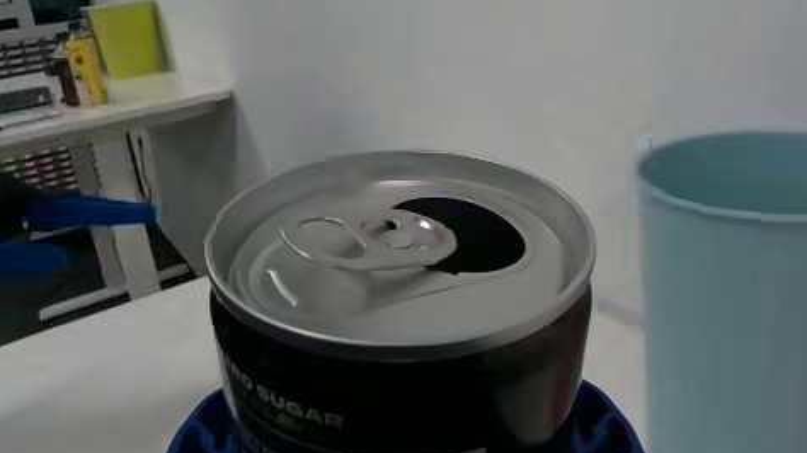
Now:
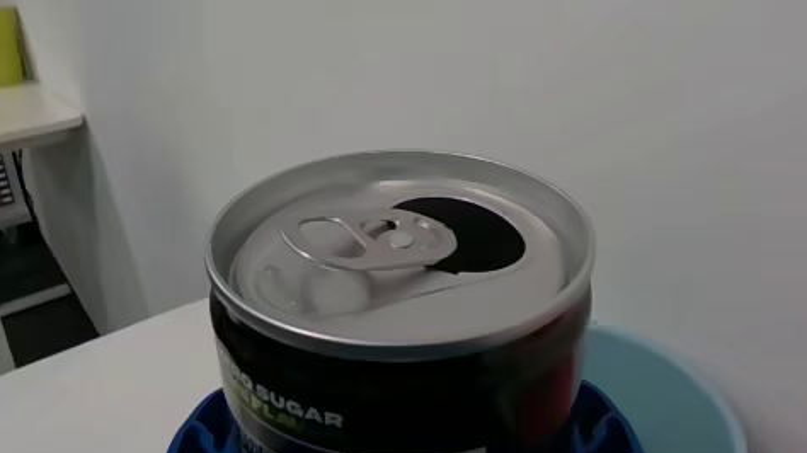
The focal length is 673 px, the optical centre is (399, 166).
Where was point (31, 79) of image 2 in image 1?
[167, 68]
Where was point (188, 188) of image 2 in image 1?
[355, 129]
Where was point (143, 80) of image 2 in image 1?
[312, 40]
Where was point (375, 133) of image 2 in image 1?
[577, 33]
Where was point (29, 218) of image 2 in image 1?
[144, 203]
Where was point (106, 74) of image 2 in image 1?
[265, 43]
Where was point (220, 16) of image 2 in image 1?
out of view
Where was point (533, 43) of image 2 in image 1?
out of view
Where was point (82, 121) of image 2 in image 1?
[229, 95]
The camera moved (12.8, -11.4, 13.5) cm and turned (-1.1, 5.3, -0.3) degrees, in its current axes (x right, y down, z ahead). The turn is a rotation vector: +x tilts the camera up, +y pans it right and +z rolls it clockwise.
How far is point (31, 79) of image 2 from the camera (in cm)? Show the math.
Match in image 1: (167, 68)
Lens distortion: small
Corrected for the turn = (167, 68) rotated by (1.1, -5.3, 0.3) degrees = (95, 49)
Parallax in x = 95 - 31 = 64 px
Pixels from centre = 95 - 399 = -304 px
Depth = (focal length * move right - pixels from centre * move ahead) / parallax = (673 * 12.8 - (-304) * 13.5) / 64 = (8614.4 - (-4104)) / 64 = 12718.4 / 64 = 198.7 cm
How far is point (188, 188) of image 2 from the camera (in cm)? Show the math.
Match in image 1: (355, 129)
Lens distortion: small
Corrected for the turn = (355, 129) rotated by (1.1, -5.3, 0.3) degrees = (292, 115)
Parallax in x = 292 - 188 = 104 px
Pixels from centre = 292 - 399 = -107 px
Depth = (focal length * move right - pixels from centre * move ahead) / parallax = (673 * 12.8 - (-107) * 13.5) / 104 = (8614.4 - (-1444.5)) / 104 = 10058.9 / 104 = 96.7 cm
